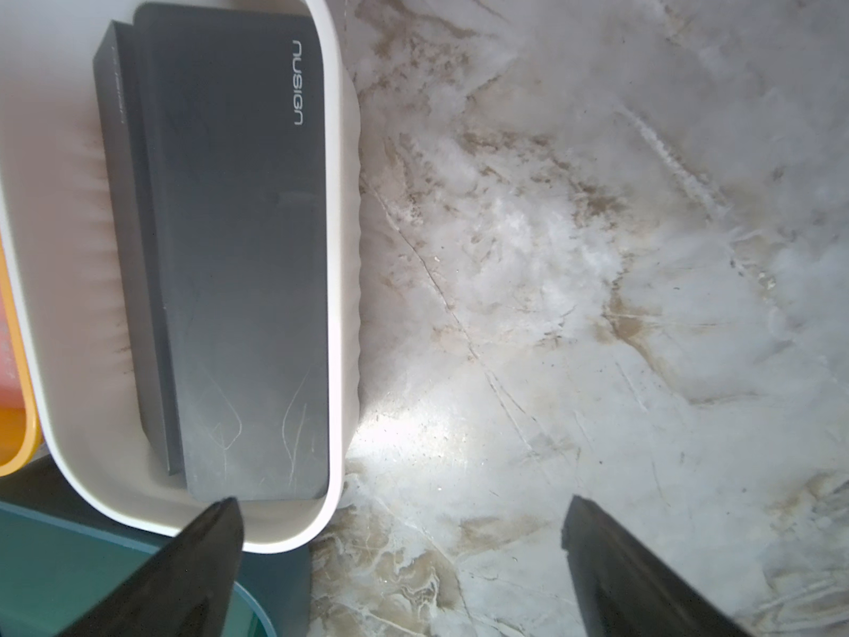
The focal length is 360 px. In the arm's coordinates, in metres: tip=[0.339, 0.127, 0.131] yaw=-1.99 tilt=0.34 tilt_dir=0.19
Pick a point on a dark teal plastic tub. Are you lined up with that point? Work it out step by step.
Dark teal plastic tub: at (32, 494)
Where the gripper would land: (447, 370)
Offset right in the image ≈ -0.237 m
Offset up in the image ≈ -0.068 m
Image right, in the arm's axes = (cos(yaw), sin(yaw)) = (cos(-1.99), sin(-1.99)) = (-0.407, -0.913)
Image up, in the arm's axes = (-sin(yaw), cos(yaw)) = (0.913, -0.407)
Move = offset right × image right + offset up × image up = -0.237 × (-0.407, -0.913) + (-0.068) × (0.913, -0.407) = (0.034, 0.244) m
Target = tip + move = (0.339, 0.127) + (0.034, 0.244) = (0.373, 0.371) m
Distance to move = √(0.034² + 0.244²) = 0.246 m
Lined up (within 0.02 m)? 0.246 ≥ 0.02, so no
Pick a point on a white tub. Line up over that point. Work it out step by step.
White tub: at (35, 41)
Where the gripper would land: (447, 370)
Offset right in the image ≈ -0.180 m
Offset up in the image ≈ 0.149 m
Image right, in the arm's axes = (cos(yaw), sin(yaw)) = (cos(-1.99), sin(-1.99)) = (-0.407, -0.913)
Image up, in the arm's axes = (-sin(yaw), cos(yaw)) = (0.913, -0.407)
Move = offset right × image right + offset up × image up = -0.180 × (-0.407, -0.913) + 0.149 × (0.913, -0.407) = (0.209, 0.104) m
Target = tip + move = (0.339, 0.127) + (0.209, 0.104) = (0.548, 0.231) m
Distance to move = √(0.209² + 0.104²) = 0.233 m
Lined up before the move (within 0.02 m)? 0.233 ≥ 0.02, so no
